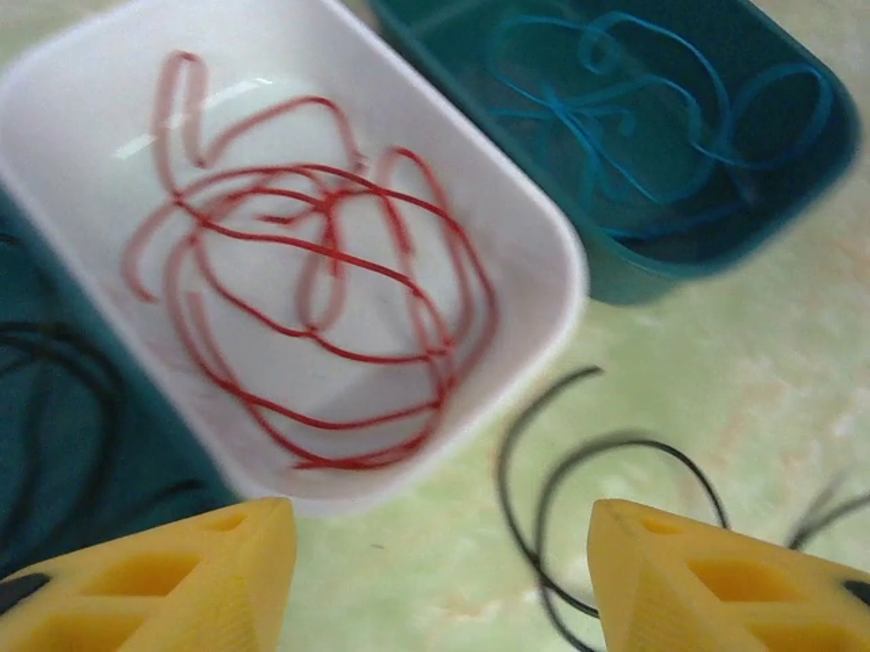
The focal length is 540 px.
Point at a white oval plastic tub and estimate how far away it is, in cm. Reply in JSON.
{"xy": [76, 98], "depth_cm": 24.7}
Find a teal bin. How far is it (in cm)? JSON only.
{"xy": [681, 128], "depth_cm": 31.8}
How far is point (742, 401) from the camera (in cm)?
26.7
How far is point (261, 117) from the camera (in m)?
0.298
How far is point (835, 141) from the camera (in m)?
0.254
